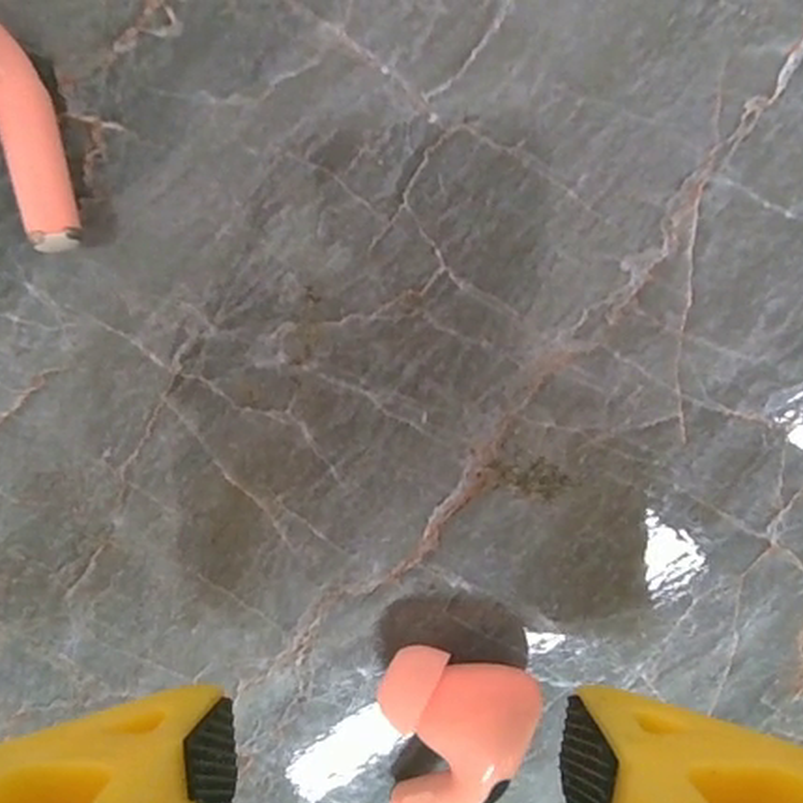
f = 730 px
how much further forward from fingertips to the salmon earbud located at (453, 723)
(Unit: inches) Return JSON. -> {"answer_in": 0.2}
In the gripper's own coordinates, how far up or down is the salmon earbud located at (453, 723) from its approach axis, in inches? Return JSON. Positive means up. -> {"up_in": -0.3}
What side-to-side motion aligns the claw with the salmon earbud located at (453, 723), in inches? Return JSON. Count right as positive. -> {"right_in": 0.3}
